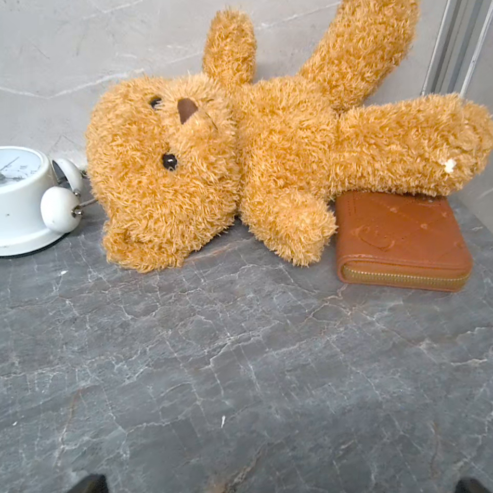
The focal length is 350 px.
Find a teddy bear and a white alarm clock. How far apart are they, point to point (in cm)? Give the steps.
Teddy bear: at (207, 147), depth: about 24.3 cm
White alarm clock: at (13, 208), depth: about 25.8 cm
Difference in the image plane: about 15.1 cm
Depth difference = 25.8 - 24.3 = 1.5 cm
Distance = sqrt(difference in the image plane^2 + depth difference^2) = sqrt(15.1^2 + 1.5^2) = 15.2 cm
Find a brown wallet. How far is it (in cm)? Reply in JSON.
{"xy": [402, 245], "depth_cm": 27.2}
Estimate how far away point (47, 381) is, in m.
0.210
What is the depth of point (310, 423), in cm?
19.9
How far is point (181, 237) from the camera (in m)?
0.268
